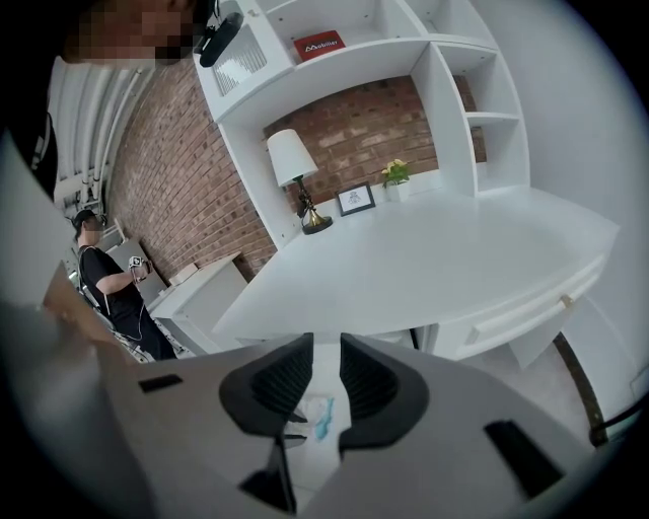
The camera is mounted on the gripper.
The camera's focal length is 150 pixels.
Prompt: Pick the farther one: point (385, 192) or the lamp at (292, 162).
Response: Farther: point (385, 192)

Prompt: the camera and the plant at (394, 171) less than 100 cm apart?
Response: yes

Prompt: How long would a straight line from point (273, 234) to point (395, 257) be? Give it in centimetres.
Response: 43.5 cm or so.

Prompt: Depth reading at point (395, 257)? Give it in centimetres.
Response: The camera is 27.9 cm from point (395, 257).

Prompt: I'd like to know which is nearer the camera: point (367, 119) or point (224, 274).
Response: That's point (367, 119).

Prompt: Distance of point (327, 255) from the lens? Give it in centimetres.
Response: Looks like 39.0 cm.

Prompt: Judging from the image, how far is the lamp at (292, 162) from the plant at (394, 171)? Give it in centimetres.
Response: Approximately 37.3 cm.

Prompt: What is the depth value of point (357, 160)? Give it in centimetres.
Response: Close to 63.5 cm.

